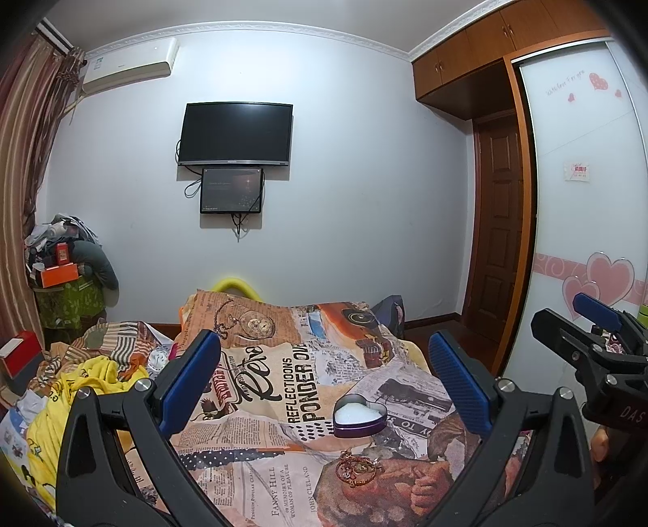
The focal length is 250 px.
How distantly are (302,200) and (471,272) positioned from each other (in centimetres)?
169.0

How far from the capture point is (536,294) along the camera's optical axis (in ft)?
3.060

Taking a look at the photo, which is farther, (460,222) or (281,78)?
(460,222)

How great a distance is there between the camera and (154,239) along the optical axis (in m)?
1.379

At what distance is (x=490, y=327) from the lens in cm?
179.5

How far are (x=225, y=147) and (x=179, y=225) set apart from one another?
0.586 m

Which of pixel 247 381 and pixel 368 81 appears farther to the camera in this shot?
pixel 368 81

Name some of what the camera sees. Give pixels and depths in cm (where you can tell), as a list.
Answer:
- purple heart-shaped tin [359,416]: 38.4 cm
- blanket [284,377]: 52.9 cm
- cupboard door [583,122]
- yellow cloth [97,375]

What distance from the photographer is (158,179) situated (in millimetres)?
1321

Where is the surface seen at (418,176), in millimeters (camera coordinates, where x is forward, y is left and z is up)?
(1871, -769, 705)

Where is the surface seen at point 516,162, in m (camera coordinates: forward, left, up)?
(1.478, -1.575, 0.817)

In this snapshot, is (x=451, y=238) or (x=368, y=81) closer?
(x=368, y=81)

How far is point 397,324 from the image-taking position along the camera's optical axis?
1677 mm

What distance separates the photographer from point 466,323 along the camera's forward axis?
83.19 inches

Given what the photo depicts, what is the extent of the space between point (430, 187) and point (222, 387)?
2.061 metres

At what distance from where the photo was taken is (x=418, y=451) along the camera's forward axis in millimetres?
297

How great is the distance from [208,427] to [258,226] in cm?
138.1

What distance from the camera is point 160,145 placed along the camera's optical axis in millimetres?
1278
